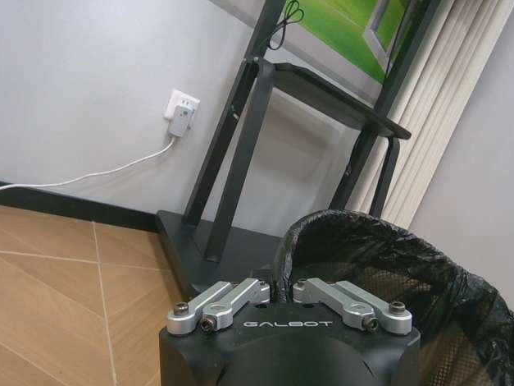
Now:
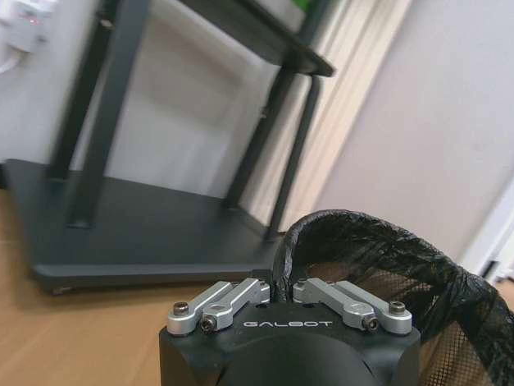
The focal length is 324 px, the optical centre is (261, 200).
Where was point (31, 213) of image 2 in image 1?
[182, 249]
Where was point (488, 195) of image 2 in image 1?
out of view
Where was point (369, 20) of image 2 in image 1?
[443, 84]
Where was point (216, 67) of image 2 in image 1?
[307, 135]
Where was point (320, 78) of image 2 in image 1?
[398, 140]
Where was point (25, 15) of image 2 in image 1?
[182, 114]
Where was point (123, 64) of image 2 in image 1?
[248, 144]
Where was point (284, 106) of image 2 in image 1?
[366, 163]
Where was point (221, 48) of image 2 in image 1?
[311, 119]
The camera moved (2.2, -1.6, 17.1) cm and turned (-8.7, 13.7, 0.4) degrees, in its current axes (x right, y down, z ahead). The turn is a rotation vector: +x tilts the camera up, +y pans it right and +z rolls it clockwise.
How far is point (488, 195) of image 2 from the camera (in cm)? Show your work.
Same point in image 1: out of view, so can't triangulate
Depth ≈ 102.1 cm
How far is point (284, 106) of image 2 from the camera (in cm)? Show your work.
Same point in image 1: (366, 163)
Lens distortion: small
Corrected for the turn = (366, 163) rotated by (8.7, -13.7, -0.4) degrees = (286, 114)
Disparity in y = 114 - 106 = 8 px, too small to triangulate
Depth ≈ 105.7 cm
